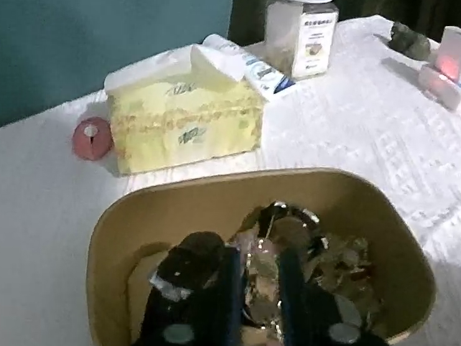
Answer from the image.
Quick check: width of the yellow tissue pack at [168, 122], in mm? 65mm
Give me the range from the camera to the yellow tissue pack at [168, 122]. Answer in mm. 273mm
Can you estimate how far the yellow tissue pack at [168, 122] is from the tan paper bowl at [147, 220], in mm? 85mm
